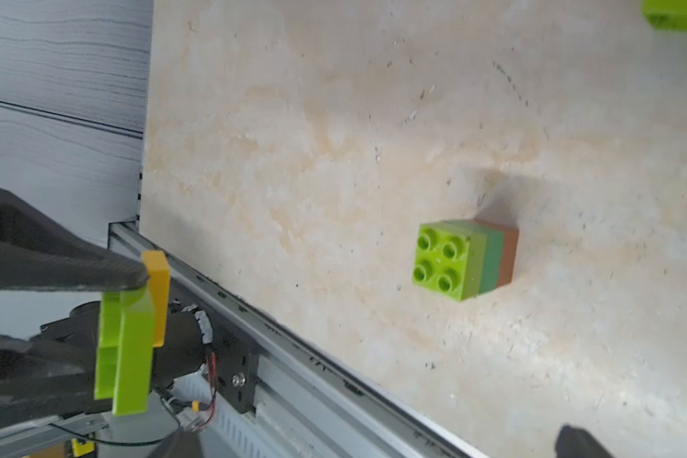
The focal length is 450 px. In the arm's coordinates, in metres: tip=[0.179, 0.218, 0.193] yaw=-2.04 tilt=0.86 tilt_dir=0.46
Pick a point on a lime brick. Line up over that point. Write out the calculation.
Lime brick: at (450, 247)
Where the gripper would land: (629, 292)
Gap right in the picture: about -0.069 m
Gap up in the picture: about 0.020 m
Picture right, in the arm's axes = (cos(yaw), sin(yaw)) = (cos(-2.04), sin(-2.04)) = (-0.452, -0.892)
Picture up, in the arm's axes = (-sin(yaw), cos(yaw)) = (0.892, -0.452)
Move = gap right * picture right + gap up * picture up = -0.069 * (-0.452, -0.892) + 0.020 * (0.892, -0.452) = (0.049, 0.053) m
New position = tip + move = (0.179, 0.218) + (0.049, 0.053) = (0.228, 0.271) m
Length of the move = sqrt(0.049^2 + 0.053^2) = 0.072 m
Lined up already (within 0.02 m)? 0.072 >= 0.02, so no
